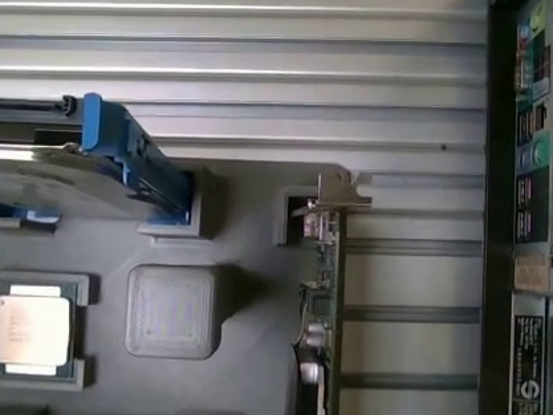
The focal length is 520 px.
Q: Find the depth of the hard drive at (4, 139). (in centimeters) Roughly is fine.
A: Roughly 16 cm.
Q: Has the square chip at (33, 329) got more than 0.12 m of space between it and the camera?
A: Yes
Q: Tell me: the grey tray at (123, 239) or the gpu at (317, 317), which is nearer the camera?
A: The gpu sits closer.
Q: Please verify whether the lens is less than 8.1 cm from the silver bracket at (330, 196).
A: No
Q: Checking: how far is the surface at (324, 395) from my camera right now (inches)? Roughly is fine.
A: Approximately 9 in.
